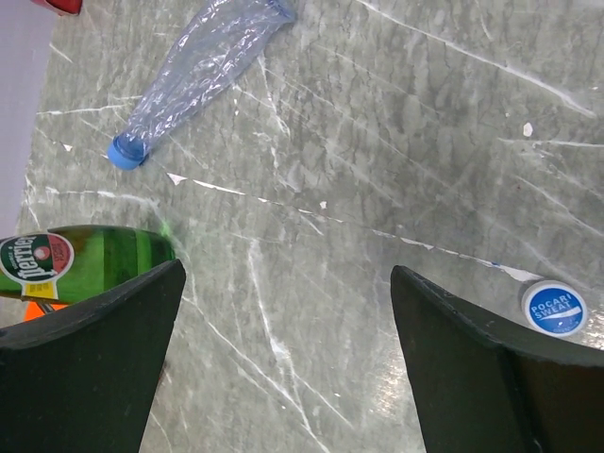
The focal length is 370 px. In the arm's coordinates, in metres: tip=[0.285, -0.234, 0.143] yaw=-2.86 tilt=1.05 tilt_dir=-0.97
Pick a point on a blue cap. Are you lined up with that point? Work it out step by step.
Blue cap: pixel (126, 155)
Going straight down, the gripper lands at: (381, 268)
Error right in the picture ≈ -0.245 m
Error up in the picture ≈ 0.105 m
Picture right, in the arm's axes = (cos(yaw), sin(yaw)) = (cos(-2.86), sin(-2.86)) = (-0.961, -0.278)
Picture up, in the arm's axes = (-sin(yaw), cos(yaw)) = (0.278, -0.961)
Move = error right × picture right + error up × picture up = -0.245 × (-0.961, -0.278) + 0.105 × (0.278, -0.961) = (0.265, -0.033) m
New position = tip + move = (0.285, -0.234) + (0.265, -0.033) = (0.550, -0.267) m
Length of the move = √(0.265² + (-0.033)²) = 0.267 m
Lined up (within 0.02 m)? 0.267 ≥ 0.02, so no
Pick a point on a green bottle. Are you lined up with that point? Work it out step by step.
Green bottle: pixel (68, 264)
Going straight down, the gripper lands at: (381, 268)
Error right in the picture ≈ -0.201 m
Error up in the picture ≈ -0.001 m
Picture right, in the arm's axes = (cos(yaw), sin(yaw)) = (cos(-2.86), sin(-2.86)) = (-0.961, -0.278)
Picture up, in the arm's axes = (-sin(yaw), cos(yaw)) = (0.278, -0.961)
Move = error right × picture right + error up × picture up = -0.201 × (-0.961, -0.278) + (-0.001) × (0.278, -0.961) = (0.193, 0.057) m
New position = tip + move = (0.285, -0.234) + (0.193, 0.057) = (0.478, -0.177) m
Length of the move = √(0.193² + 0.057²) = 0.201 m
Lined up (within 0.02 m)? 0.201 ≥ 0.02, so no
